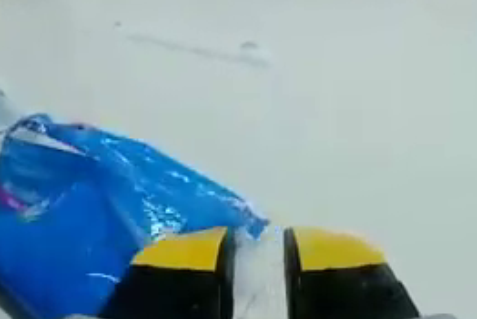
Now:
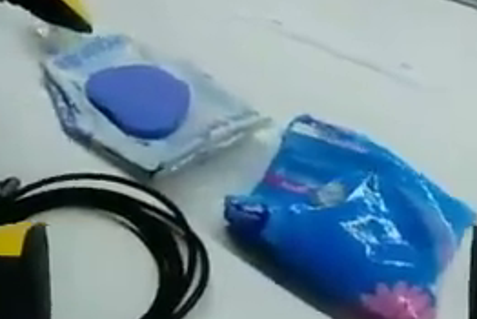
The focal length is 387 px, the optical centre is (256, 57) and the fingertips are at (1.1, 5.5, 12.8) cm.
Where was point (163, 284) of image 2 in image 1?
out of view
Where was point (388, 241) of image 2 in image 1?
[94, 252]
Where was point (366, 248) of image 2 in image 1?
[68, 262]
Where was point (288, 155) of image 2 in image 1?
[9, 166]
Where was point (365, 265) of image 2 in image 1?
[62, 281]
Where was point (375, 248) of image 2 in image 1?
[80, 261]
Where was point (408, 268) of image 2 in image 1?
[111, 282]
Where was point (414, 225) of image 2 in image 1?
[122, 234]
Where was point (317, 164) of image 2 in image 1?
[35, 174]
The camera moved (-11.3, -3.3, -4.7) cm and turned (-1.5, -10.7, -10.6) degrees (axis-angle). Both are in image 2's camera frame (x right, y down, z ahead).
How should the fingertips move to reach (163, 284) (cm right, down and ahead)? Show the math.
Same point in image 1: out of view, so can't triangulate
Estimated depth ≈ 17.0 cm
Right of the camera ≈ -4.8 cm
Down from the camera ≈ 11.7 cm
Offset = (right, down, depth) − fingertips = (-4.8, 11.7, 17.0) − (1.1, 5.5, 12.8) = (-5.9, 6.2, 4.2) cm
If I closed now, would that point be between the fingertips? no
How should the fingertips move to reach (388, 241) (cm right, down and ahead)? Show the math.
Same point in image 1: (94, 252)
Lens distortion: too large to triangulate
Estimated depth ≈ 16.7 cm
Right of the camera ≈ 6.5 cm
Down from the camera ≈ 9.0 cm
Offset = (right, down, depth) − fingertips = (6.5, 9.0, 16.7) − (1.1, 5.5, 12.8) = (5.4, 3.5, 3.9) cm
If I closed now, would that point be between the fingertips? no
